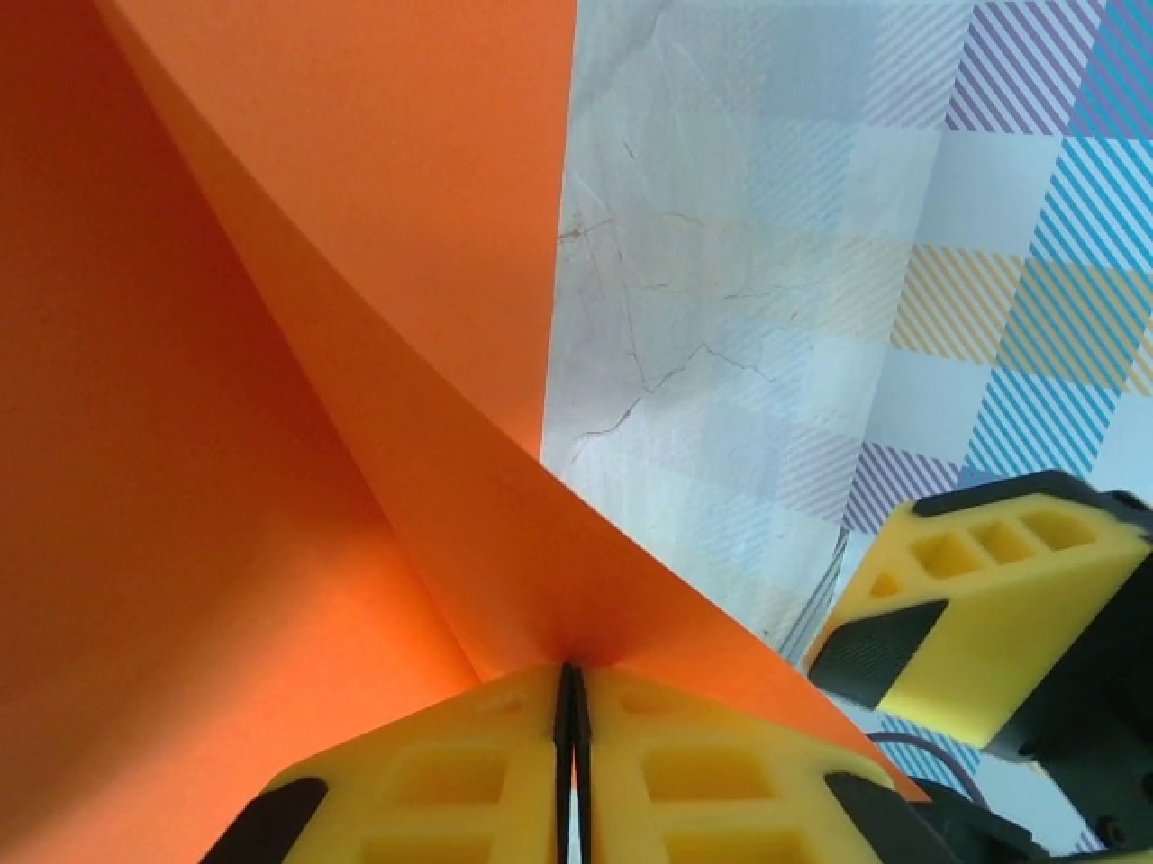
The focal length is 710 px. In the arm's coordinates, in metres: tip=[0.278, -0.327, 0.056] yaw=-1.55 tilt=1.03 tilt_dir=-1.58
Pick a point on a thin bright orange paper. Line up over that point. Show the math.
Thin bright orange paper: at (218, 612)
Spot straight below the gripper: (364, 605)
Error right in the image: about -0.022 m
Error up in the image: about 0.014 m
Image right, in the arm's axes = (cos(yaw), sin(yaw)) = (cos(-1.55), sin(-1.55)) = (0.021, -1.000)
Image up, in the arm's axes = (-sin(yaw), cos(yaw)) = (1.000, 0.021)
Move = error right * image right + error up * image up = -0.022 * (0.021, -1.000) + 0.014 * (1.000, 0.021) = (0.014, 0.022) m
New position = tip + move = (0.278, -0.327) + (0.014, 0.022) = (0.292, -0.305) m
Distance to move = sqrt(0.014^2 + 0.022^2) = 0.026 m
Lined up to begin with (within 0.02 m)? 0.026 >= 0.02, so no
